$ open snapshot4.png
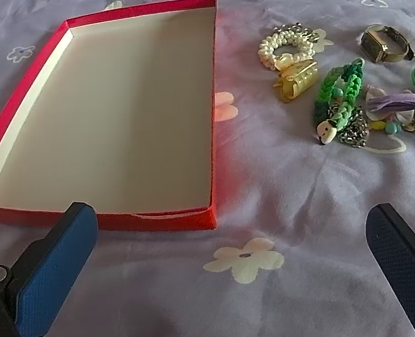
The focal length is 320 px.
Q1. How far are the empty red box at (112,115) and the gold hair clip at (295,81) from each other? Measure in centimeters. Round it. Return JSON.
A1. {"answer_cm": 17}

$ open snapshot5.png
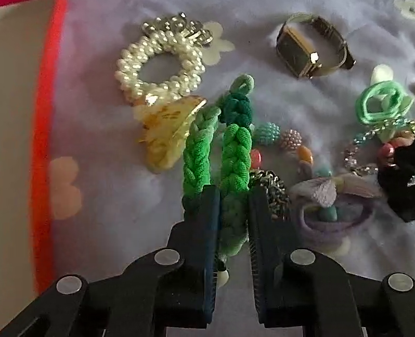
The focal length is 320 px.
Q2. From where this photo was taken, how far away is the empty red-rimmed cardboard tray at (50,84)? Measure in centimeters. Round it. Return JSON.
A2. {"answer_cm": 18}

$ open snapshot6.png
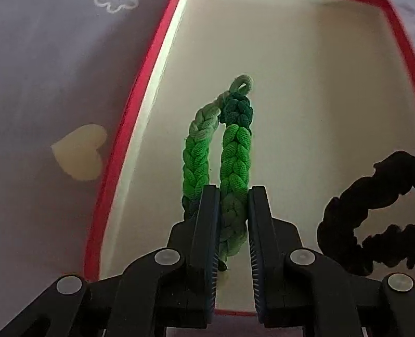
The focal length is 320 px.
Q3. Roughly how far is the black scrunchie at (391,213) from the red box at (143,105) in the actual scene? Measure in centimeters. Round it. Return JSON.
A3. {"answer_cm": 18}

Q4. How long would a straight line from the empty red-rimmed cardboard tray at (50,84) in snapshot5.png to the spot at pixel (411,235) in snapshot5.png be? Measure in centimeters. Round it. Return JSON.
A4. {"answer_cm": 24}

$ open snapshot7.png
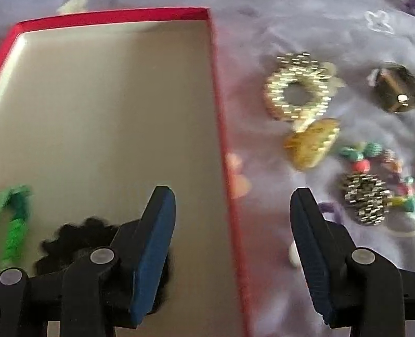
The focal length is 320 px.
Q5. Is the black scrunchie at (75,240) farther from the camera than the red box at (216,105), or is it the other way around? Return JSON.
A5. {"answer": "red box"}

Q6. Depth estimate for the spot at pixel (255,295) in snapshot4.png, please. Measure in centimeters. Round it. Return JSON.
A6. {"answer_cm": 15}

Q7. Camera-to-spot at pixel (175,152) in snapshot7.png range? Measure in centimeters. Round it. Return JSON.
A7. {"answer_cm": 24}

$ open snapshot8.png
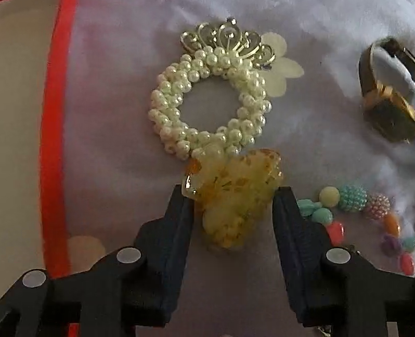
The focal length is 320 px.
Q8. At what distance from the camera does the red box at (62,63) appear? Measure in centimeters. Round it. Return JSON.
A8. {"answer_cm": 15}

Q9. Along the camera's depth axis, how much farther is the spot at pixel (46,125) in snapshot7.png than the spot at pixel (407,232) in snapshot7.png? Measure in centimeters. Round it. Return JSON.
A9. {"answer_cm": 4}

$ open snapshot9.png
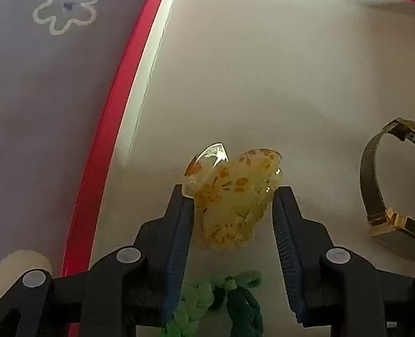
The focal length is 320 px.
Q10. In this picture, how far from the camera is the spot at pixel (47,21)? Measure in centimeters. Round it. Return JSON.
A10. {"answer_cm": 16}

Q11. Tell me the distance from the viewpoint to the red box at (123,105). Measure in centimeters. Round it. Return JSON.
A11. {"answer_cm": 14}

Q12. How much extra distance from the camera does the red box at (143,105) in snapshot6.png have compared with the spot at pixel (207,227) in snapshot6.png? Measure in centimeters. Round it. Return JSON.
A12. {"answer_cm": 11}

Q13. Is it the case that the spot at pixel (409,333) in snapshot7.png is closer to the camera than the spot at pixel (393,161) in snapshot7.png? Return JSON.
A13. {"answer": true}

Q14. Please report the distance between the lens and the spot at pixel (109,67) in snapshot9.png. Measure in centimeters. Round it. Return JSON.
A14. {"answer_cm": 15}

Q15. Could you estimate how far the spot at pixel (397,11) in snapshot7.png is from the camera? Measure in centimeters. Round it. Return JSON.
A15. {"answer_cm": 35}

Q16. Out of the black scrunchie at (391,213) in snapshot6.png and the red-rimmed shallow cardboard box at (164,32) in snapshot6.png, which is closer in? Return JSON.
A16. {"answer": "black scrunchie"}

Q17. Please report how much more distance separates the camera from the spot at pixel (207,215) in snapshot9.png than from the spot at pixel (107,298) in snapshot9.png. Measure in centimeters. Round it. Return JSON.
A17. {"answer_cm": 5}

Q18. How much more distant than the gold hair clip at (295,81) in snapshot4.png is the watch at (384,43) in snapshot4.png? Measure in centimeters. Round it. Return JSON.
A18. {"answer_cm": 4}

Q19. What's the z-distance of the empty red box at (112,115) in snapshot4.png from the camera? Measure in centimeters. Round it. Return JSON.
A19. {"answer_cm": 28}

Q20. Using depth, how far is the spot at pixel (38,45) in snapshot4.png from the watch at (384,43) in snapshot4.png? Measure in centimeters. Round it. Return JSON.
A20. {"answer_cm": 44}

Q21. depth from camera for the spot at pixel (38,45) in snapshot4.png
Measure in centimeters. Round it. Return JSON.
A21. {"answer_cm": 37}

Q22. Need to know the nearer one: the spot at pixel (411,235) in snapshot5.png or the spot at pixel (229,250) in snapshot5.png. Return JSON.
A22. {"answer": "spot at pixel (229,250) in snapshot5.png"}

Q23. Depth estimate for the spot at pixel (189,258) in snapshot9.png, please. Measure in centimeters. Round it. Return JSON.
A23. {"answer_cm": 13}

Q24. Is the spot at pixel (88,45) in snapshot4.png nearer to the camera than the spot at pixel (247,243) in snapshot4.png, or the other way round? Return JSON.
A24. {"answer": "spot at pixel (247,243) in snapshot4.png"}

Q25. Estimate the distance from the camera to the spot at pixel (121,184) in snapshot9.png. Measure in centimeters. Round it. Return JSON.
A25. {"answer_cm": 14}

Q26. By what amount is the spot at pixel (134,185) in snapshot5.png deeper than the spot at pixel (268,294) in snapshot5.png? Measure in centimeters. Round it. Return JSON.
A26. {"answer_cm": 10}

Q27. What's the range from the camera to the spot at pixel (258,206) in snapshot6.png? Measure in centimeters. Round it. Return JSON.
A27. {"answer_cm": 11}

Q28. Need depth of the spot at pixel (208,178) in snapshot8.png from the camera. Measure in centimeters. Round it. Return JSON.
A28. {"answer_cm": 12}

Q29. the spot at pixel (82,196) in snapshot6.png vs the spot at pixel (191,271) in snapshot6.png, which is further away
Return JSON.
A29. {"answer": "spot at pixel (82,196) in snapshot6.png"}

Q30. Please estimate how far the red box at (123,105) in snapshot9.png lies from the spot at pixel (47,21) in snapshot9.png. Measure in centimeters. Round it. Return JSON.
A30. {"answer_cm": 8}

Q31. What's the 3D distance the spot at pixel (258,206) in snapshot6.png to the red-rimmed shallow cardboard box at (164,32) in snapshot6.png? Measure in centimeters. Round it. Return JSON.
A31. {"answer_cm": 18}

